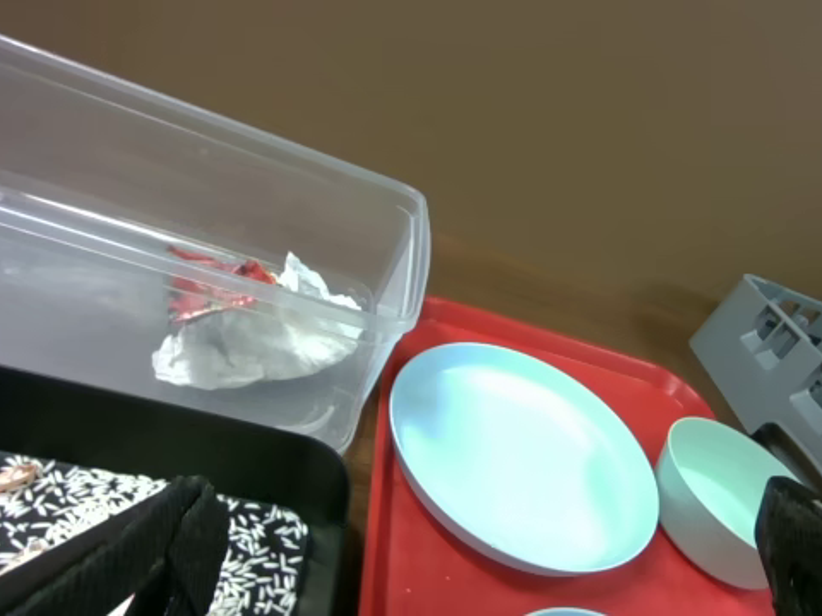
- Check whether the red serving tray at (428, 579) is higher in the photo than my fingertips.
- No
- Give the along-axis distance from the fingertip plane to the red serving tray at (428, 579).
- 4.4 inches
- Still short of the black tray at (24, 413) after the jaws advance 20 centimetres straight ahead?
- No
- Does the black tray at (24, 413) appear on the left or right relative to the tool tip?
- Left
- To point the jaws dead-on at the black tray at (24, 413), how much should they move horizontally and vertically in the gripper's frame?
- Left by 7.8 inches, down by 2.8 inches
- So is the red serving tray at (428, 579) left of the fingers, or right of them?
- Left
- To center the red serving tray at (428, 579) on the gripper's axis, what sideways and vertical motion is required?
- Left by 1.2 inches, down by 6.4 inches
